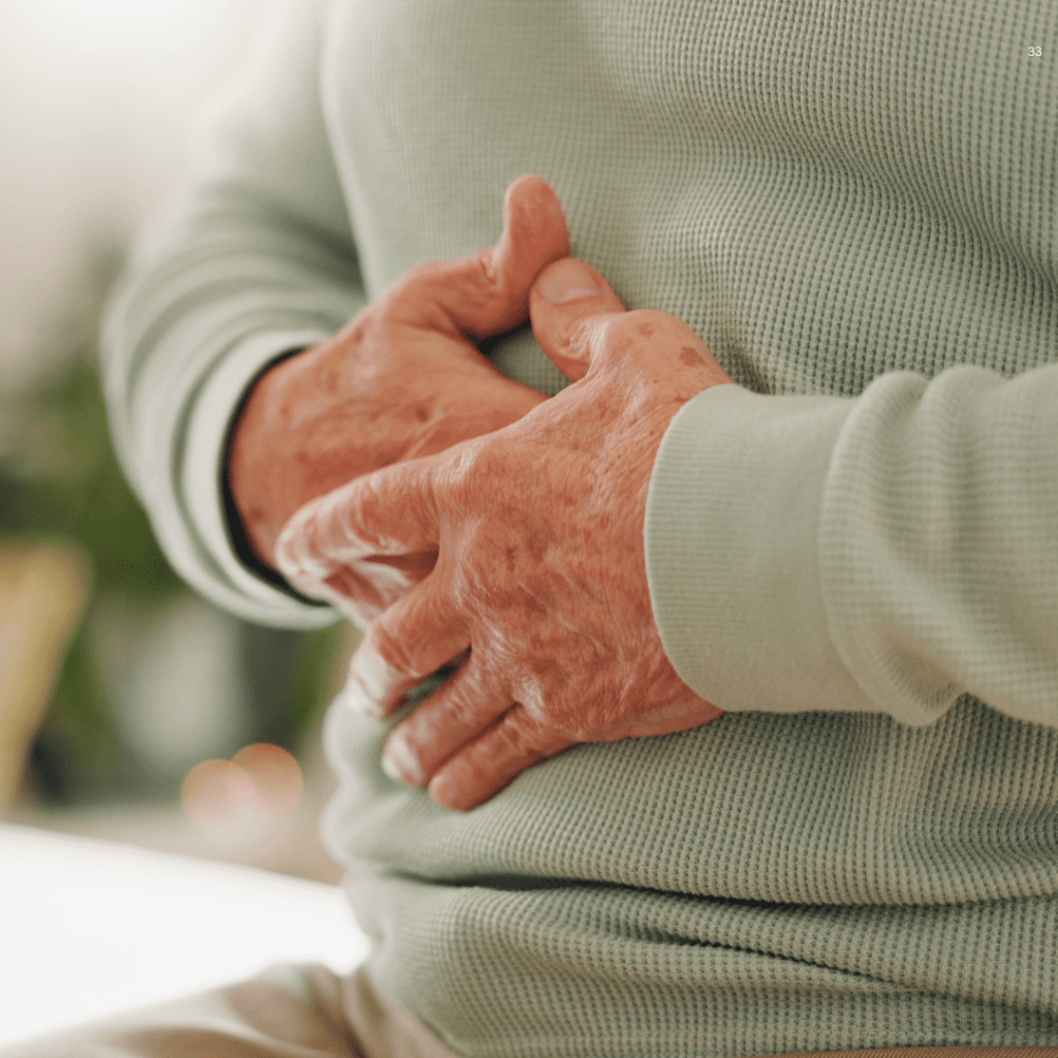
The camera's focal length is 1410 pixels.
The direct distance between the ribbed sweater cuff at <746, 550> and the surface at <935, 316> works out to 4.0 inches.
From the viewpoint of this photo, the ribbed sweater cuff at <746, 550> is 15.2 inches away.
The range from the camera to the surface at <935, 316> is 16.6 inches.
The surface at <386, 493> is farther from the camera than the surface at <1028, 509> by 4.5 inches.
Straight-line distance, the surface at <386, 493> to the surface at <821, 4>: 8.1 inches.
The distance between the lens and the surface at <821, 4> is 16.6 inches.
